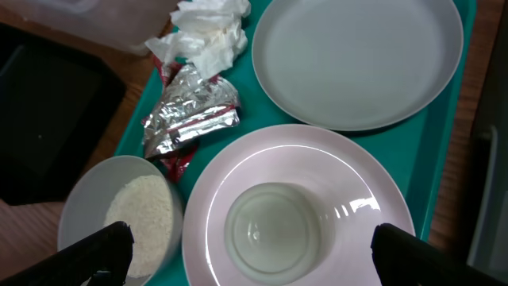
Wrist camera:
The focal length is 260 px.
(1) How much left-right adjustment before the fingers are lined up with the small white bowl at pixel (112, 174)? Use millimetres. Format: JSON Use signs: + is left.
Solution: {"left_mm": 143}
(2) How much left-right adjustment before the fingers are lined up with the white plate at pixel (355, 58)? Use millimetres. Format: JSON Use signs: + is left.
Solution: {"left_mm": -101}
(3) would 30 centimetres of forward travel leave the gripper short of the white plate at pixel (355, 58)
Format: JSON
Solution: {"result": false}
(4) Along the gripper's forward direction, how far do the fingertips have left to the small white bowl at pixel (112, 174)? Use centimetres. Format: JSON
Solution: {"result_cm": 15.1}
